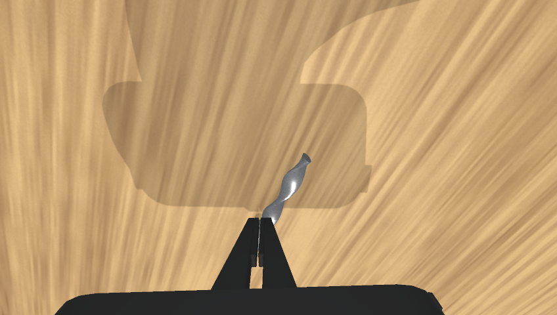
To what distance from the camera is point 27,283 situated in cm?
15.2

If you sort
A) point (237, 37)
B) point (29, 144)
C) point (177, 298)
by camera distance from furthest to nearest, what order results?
point (29, 144) → point (237, 37) → point (177, 298)

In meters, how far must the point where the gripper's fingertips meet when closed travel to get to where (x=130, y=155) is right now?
0.07

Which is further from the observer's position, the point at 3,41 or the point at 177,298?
the point at 3,41

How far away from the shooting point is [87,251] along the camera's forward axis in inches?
5.46

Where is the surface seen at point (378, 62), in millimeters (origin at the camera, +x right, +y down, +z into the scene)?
(41, -39, 92)

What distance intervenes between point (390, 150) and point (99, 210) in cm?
15.9

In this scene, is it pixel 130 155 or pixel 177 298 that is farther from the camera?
pixel 130 155

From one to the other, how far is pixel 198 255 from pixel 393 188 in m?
0.12

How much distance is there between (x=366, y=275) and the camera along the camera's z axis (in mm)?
145

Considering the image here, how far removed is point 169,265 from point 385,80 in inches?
6.33

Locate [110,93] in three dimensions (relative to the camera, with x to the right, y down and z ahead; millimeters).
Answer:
(-74, -28, 98)

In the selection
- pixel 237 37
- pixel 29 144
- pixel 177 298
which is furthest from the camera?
pixel 29 144

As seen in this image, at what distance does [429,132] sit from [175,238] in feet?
0.48

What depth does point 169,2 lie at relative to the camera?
8.4 cm

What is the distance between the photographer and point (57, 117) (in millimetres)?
103

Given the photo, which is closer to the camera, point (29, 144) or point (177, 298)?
point (177, 298)

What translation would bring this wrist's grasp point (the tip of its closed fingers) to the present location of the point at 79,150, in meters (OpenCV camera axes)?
(-0.088, -0.037, -0.006)

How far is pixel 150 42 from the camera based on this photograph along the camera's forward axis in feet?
0.29

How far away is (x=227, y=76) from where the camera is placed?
0.10 metres

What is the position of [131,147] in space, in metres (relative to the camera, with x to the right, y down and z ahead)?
(-0.071, -0.005, 0.109)

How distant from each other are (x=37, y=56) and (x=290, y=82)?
0.345 ft

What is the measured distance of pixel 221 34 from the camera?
0.09 metres

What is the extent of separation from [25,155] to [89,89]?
0.05 metres

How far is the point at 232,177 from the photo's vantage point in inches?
4.55
